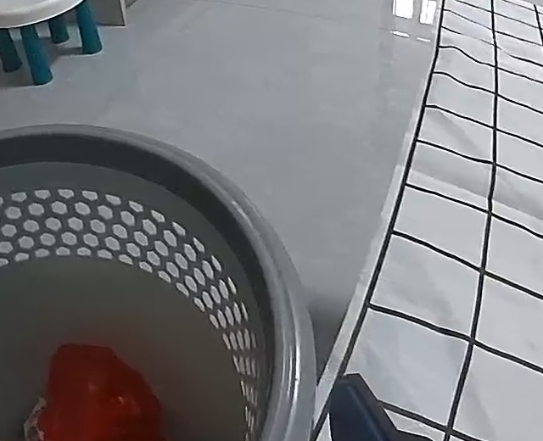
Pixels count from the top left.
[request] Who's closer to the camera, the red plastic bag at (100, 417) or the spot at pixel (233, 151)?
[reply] the red plastic bag at (100, 417)
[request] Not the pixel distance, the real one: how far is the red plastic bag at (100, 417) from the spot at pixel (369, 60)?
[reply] about 43.4 inches
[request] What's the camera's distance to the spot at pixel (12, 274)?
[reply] about 11.9 inches
